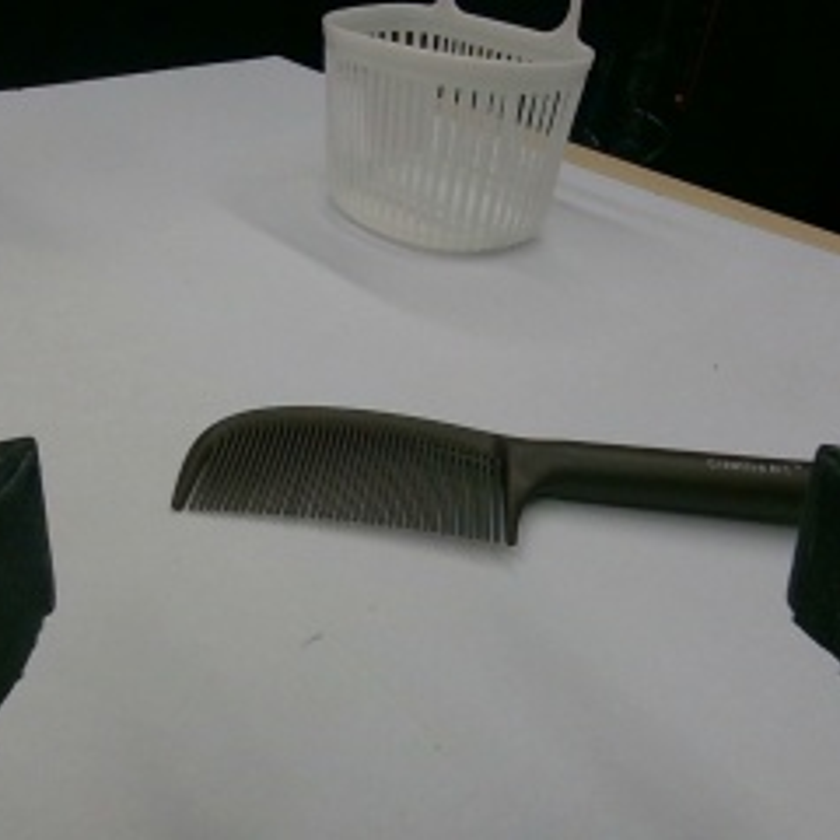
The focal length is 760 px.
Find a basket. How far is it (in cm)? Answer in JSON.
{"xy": [453, 85], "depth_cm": 33.1}
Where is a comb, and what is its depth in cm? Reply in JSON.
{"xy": [341, 463], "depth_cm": 24.6}
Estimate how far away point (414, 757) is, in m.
0.18
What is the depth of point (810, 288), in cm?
38.0
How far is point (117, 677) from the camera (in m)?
0.19
